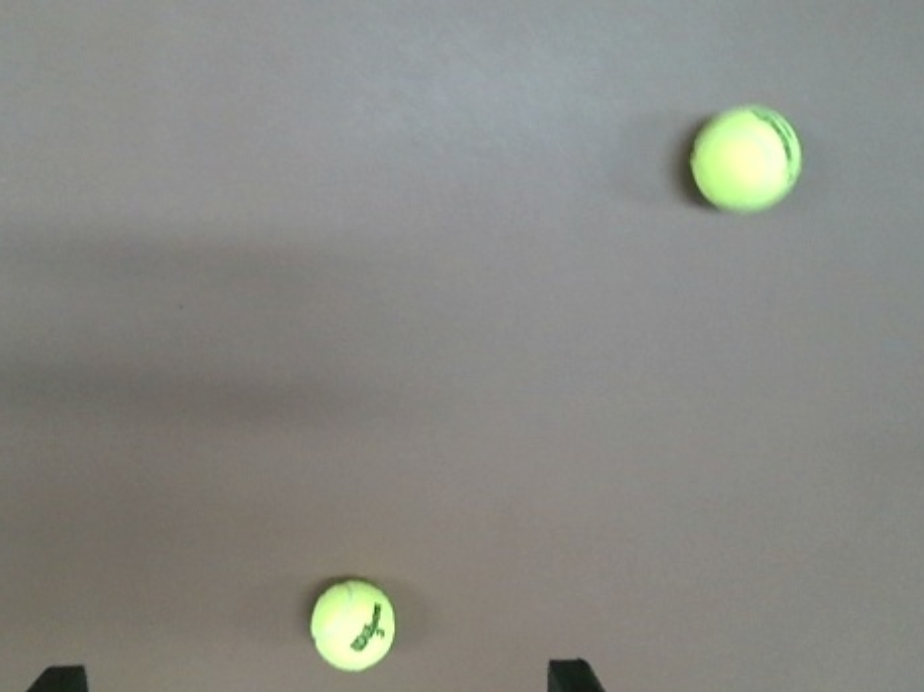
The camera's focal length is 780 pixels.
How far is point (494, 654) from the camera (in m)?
0.68
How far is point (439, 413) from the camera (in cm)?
61.4
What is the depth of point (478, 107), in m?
0.55
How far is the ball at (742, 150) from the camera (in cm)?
52.3
